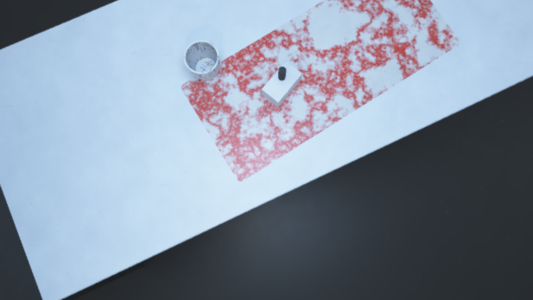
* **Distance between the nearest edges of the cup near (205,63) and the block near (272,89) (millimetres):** 93
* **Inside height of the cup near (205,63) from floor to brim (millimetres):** 67
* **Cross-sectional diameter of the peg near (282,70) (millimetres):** 14
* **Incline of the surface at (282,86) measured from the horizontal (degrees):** 0
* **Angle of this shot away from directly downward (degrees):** 8
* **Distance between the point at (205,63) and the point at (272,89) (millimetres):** 155
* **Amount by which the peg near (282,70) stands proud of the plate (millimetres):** 43
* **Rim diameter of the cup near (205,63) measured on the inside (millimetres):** 59
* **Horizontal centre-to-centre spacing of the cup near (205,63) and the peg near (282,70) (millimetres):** 153
